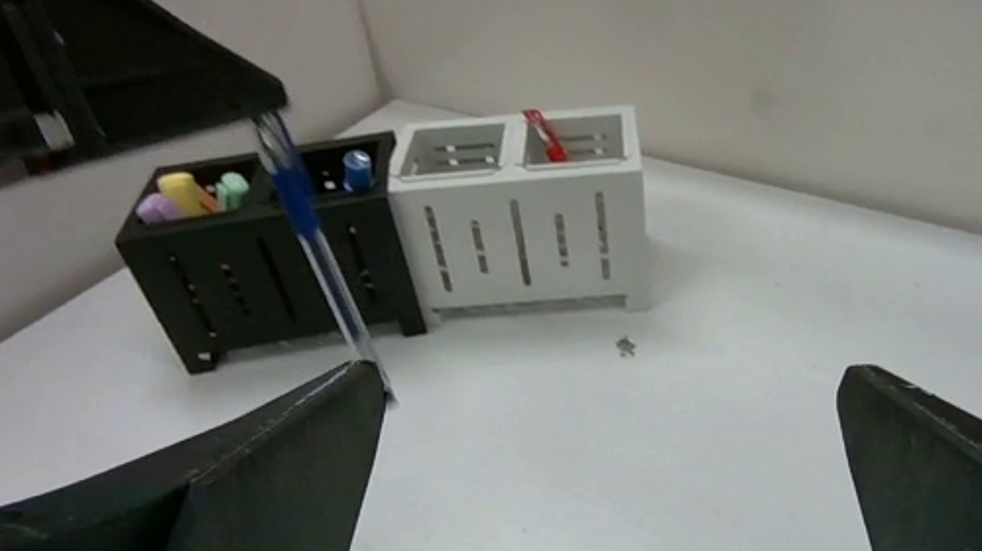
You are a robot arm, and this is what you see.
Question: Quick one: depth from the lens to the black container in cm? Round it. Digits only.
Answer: 55

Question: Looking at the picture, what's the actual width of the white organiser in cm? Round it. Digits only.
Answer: 18

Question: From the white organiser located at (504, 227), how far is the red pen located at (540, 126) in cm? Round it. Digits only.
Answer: 9

